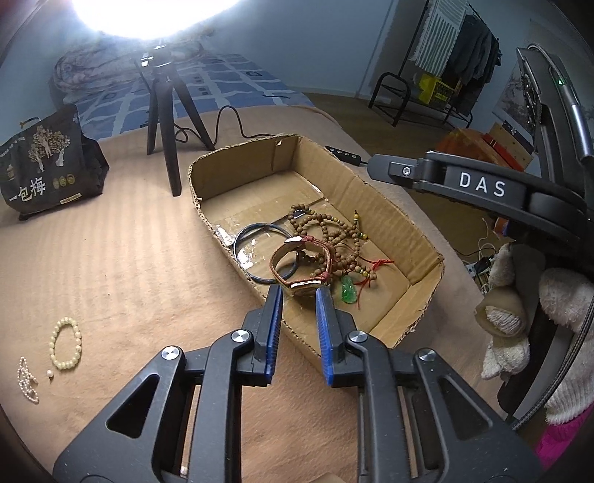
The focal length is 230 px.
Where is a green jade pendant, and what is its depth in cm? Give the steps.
Pixel: (348, 292)
Edges: (349, 275), (349, 304)
Apparent span = 304 - 275 = 29 px
Actual span ≈ 3.0 cm
Distance from the camera = focal length * actual span / apparent span = 230 * 3.0 / 29 = 23.8 cm
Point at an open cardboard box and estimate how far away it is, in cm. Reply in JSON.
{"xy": [390, 219], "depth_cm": 25.4}
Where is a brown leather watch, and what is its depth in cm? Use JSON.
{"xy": [297, 266], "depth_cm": 24.0}
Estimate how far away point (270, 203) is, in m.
0.286
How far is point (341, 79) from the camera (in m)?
1.595
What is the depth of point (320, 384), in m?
0.175
